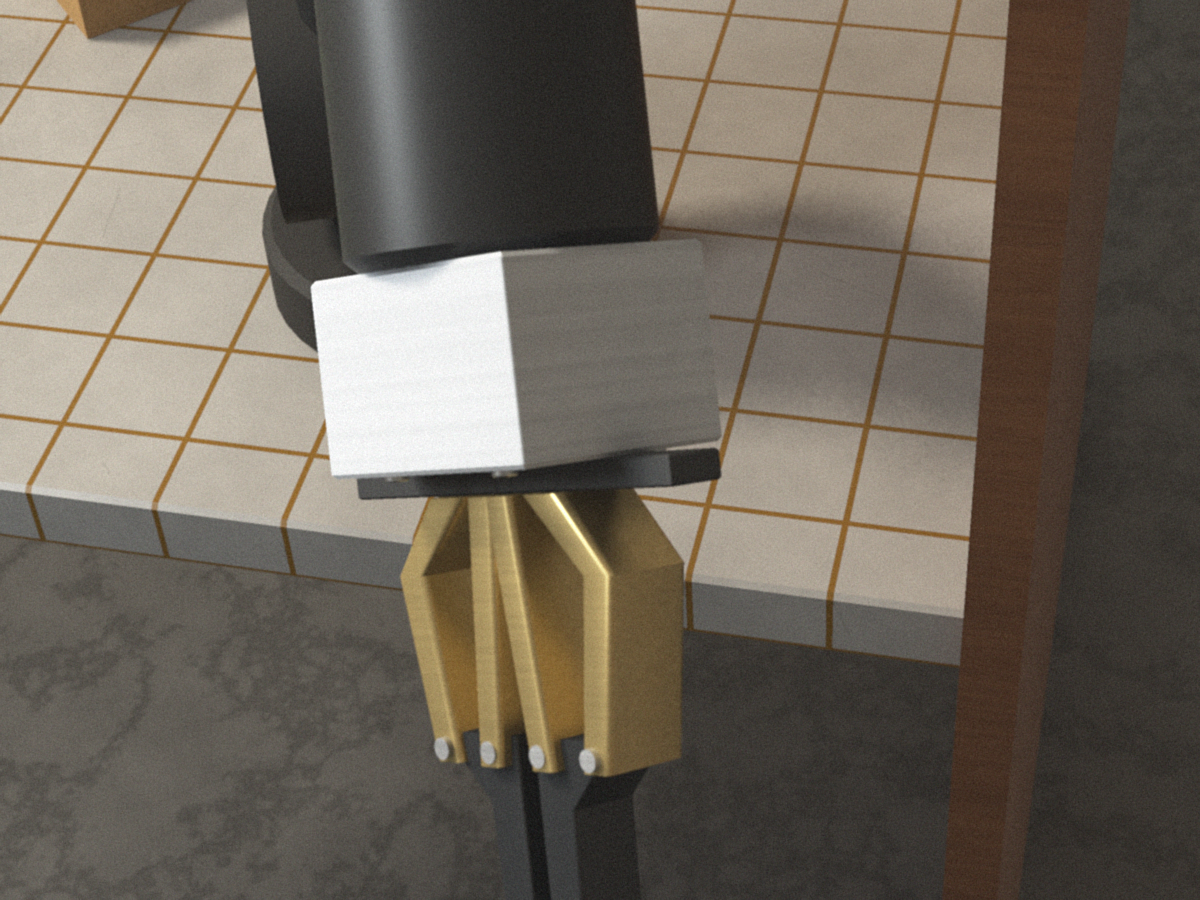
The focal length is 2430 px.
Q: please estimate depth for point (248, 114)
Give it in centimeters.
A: About 102.1cm
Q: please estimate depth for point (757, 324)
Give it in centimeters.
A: About 91.0cm
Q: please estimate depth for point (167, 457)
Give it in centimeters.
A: About 87.7cm
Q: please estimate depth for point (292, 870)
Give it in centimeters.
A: About 182.9cm
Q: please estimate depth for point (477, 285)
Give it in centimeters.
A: About 44.7cm
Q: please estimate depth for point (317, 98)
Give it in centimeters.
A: About 82.4cm
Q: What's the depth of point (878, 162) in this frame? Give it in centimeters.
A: About 97.4cm
